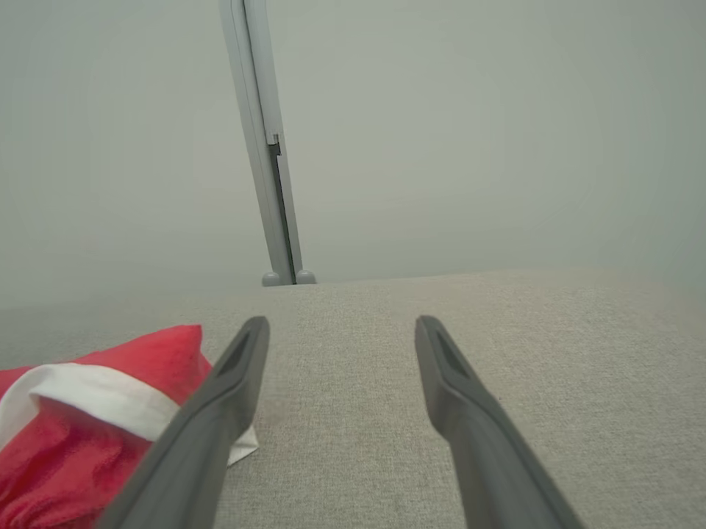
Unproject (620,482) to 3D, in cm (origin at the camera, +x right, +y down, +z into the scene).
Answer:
(14.0, 11.4, 18.3)

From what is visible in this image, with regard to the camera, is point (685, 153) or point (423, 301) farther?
point (685, 153)

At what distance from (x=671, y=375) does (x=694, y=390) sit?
1.7 centimetres

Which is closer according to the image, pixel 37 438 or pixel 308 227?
pixel 37 438

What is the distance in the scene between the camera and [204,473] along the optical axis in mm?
61

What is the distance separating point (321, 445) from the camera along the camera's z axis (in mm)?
208

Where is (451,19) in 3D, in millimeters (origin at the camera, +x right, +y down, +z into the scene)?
(150, -377, 589)

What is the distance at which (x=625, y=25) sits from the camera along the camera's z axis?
1.939ft

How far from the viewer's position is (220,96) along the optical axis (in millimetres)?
630

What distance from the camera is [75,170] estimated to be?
670 millimetres

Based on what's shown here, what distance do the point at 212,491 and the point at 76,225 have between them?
0.85 metres

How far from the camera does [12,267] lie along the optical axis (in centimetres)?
74.8

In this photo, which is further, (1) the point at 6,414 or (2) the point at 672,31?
(2) the point at 672,31

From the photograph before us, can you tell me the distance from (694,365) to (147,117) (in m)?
0.79

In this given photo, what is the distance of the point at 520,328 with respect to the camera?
0.32 metres

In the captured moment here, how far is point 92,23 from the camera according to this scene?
1.902 feet

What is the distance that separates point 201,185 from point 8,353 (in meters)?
0.44
